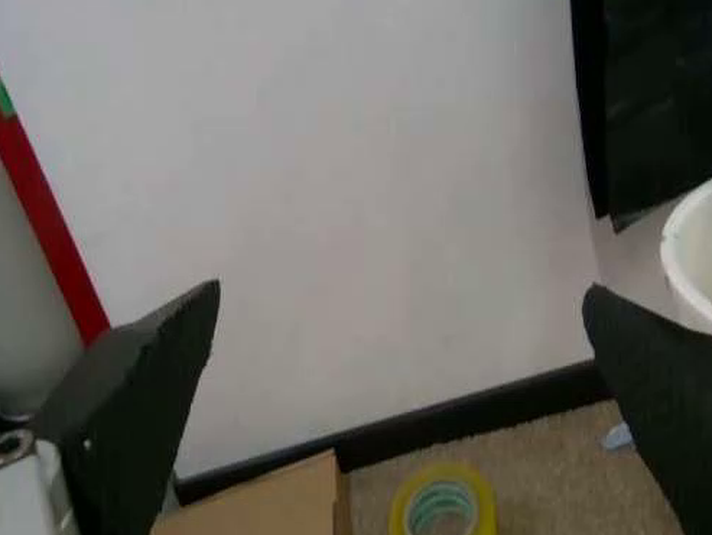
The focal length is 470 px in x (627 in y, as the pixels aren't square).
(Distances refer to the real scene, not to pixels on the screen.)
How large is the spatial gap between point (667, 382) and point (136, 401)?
103 millimetres

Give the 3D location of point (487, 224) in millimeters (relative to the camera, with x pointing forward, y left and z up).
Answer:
(566, -161, 38)

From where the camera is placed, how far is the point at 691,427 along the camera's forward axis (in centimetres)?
8.2

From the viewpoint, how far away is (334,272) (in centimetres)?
59.4

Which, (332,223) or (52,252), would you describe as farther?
(52,252)

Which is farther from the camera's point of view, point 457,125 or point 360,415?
point 360,415

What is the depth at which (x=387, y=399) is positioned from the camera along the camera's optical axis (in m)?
0.649

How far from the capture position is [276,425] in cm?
67.0

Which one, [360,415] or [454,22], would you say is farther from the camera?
[360,415]

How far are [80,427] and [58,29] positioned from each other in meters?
0.558

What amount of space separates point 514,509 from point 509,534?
0.028m

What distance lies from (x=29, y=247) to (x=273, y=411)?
53.6 cm

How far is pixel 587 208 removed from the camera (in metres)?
0.555

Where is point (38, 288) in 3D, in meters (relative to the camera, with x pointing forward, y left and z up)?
(0.865, 0.590, -0.030)

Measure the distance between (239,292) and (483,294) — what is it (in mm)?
316

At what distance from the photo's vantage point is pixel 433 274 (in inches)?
23.15

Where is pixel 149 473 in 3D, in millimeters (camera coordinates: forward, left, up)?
(92, 41, -31)

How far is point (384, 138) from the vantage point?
0.537 metres

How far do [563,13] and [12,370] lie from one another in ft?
3.374

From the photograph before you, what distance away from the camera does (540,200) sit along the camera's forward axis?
55.4 cm

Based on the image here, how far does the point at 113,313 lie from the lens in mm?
622
